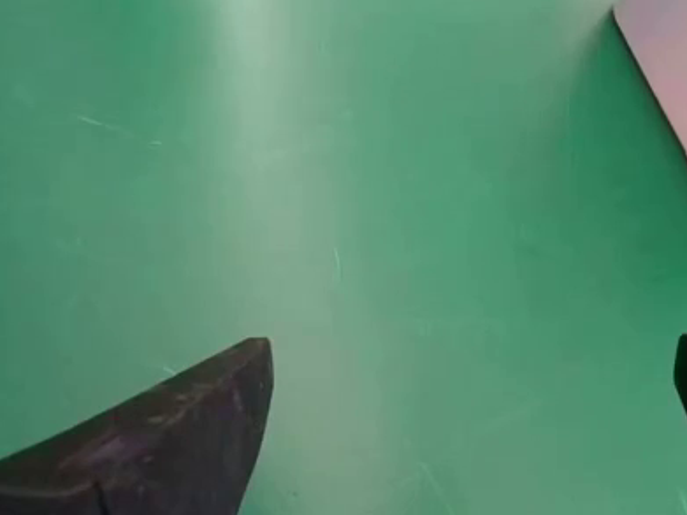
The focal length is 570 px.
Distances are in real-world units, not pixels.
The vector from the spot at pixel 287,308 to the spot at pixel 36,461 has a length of 0.12 m.
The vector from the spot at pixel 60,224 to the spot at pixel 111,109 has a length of 0.05 m.
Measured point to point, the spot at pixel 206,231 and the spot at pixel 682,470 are 0.18 m apart.
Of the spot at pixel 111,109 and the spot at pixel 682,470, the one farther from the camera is the spot at pixel 111,109.
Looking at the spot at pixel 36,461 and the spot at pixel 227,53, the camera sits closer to the spot at pixel 36,461.
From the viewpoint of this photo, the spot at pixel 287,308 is 0.18 m away.
